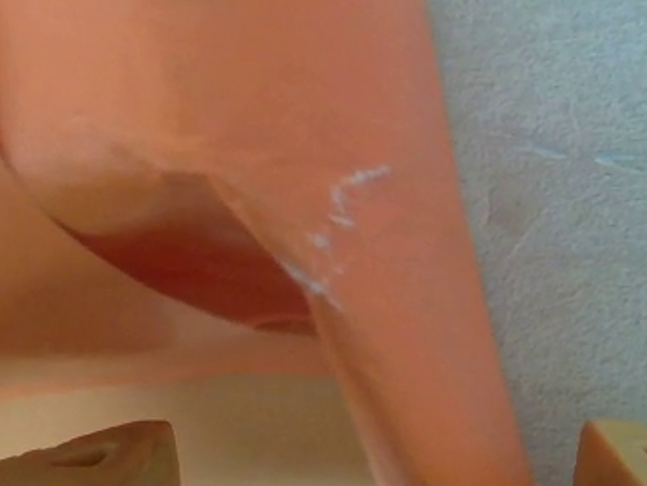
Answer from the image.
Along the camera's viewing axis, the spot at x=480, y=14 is 3.9 inches out.
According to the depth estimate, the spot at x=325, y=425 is 4.5 inches from the camera.
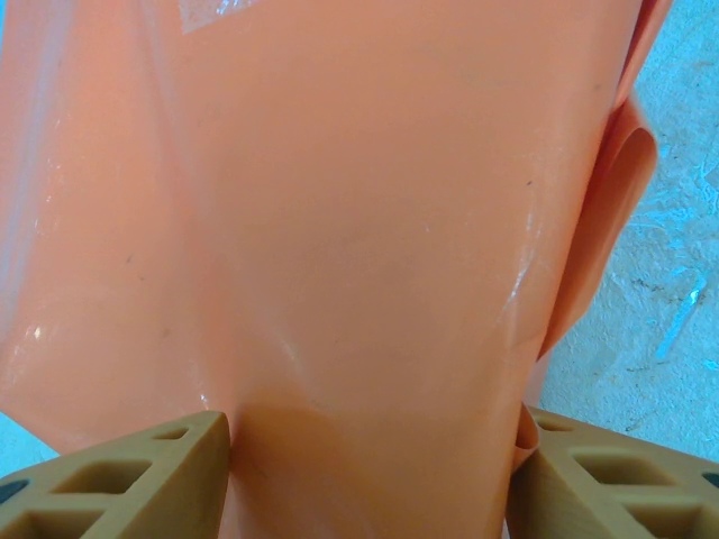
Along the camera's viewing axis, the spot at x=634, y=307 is 4.8 inches out.
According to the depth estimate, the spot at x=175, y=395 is 4.0 inches from the camera.
